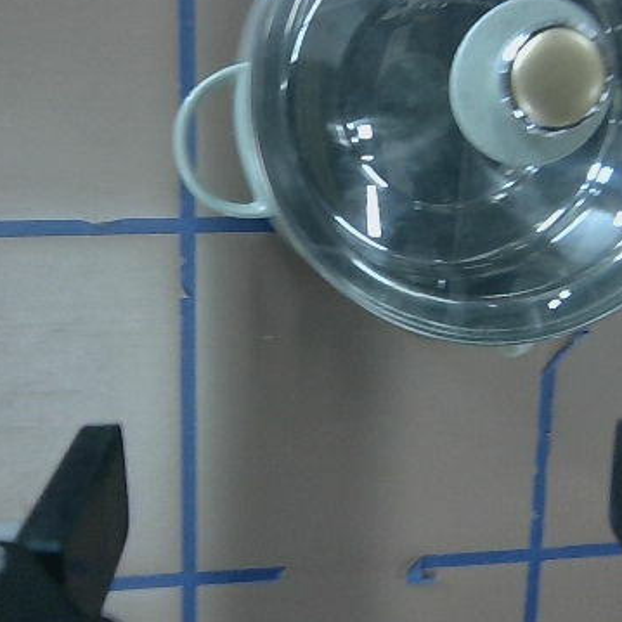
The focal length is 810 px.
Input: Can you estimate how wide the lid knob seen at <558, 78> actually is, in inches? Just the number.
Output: 1.4
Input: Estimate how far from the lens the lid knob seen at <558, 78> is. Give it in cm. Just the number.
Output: 30.8
